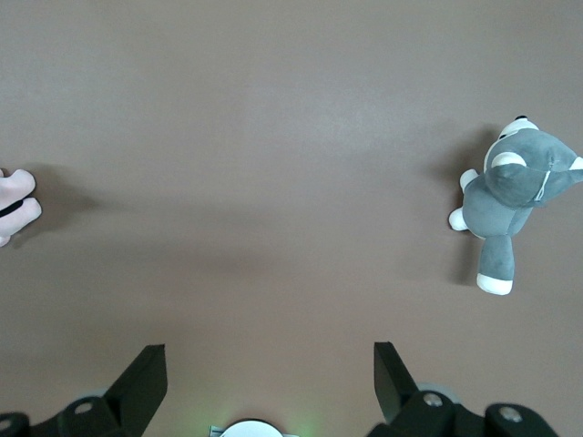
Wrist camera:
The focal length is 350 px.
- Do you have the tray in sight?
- No.
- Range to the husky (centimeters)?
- 51.6 cm.
